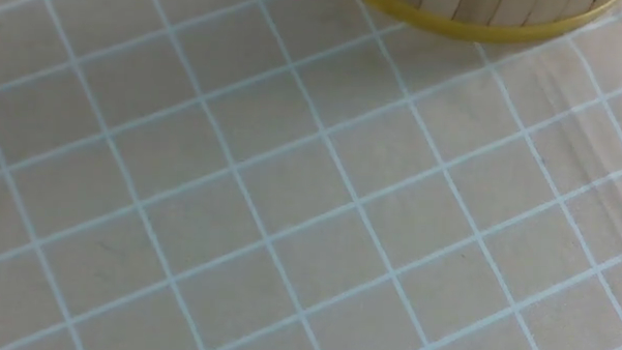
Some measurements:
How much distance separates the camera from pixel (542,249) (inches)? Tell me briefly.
Seen from the camera, pixel (542,249) lies at a depth of 18.2 in.
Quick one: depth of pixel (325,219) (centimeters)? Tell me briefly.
From the viewpoint of this photo, pixel (325,219) is 45.6 cm away.
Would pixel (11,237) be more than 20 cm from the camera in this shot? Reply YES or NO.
YES
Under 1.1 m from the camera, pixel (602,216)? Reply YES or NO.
YES
